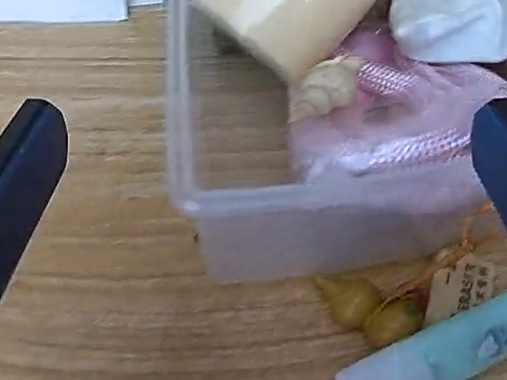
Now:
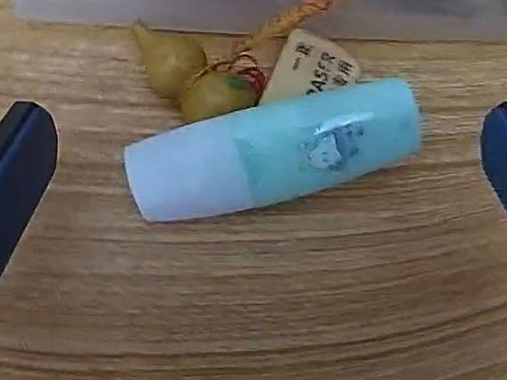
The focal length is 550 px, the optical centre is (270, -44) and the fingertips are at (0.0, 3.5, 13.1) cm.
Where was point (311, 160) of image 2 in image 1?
[478, 355]
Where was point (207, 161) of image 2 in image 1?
[403, 374]
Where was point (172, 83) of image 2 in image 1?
[357, 318]
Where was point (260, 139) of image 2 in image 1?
[440, 351]
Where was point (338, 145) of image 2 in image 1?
[496, 340]
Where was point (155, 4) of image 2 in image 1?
[330, 257]
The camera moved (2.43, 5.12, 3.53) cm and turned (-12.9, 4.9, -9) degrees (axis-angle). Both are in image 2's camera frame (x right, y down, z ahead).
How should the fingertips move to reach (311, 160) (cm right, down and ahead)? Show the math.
In image 1: (478, 355)
Lens distortion: too large to triangulate
Depth ≈ 12.1 cm
Right of the camera ≈ 1.0 cm
Down from the camera ≈ 4.7 cm
Offset = (right, down, depth) - fingertips = (1.0, 4.7, 12.1) - (0.0, 3.5, 13.1) = (1.0, 1.2, -1.0) cm
Would the fingertips close on that exact spot? yes
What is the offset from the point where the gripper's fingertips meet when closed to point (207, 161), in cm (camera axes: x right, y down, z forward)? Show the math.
In image 1: (403, 374)
Lens distortion: too large to triangulate
Depth ≈ 11.8 cm
Right of the camera ≈ -1.4 cm
Down from the camera ≈ 4.7 cm
Offset = (right, down, depth) - fingertips = (-1.4, 4.7, 11.8) - (0.0, 3.5, 13.1) = (-1.4, 1.2, -1.3) cm
Would the fingertips close on that exact spot? yes
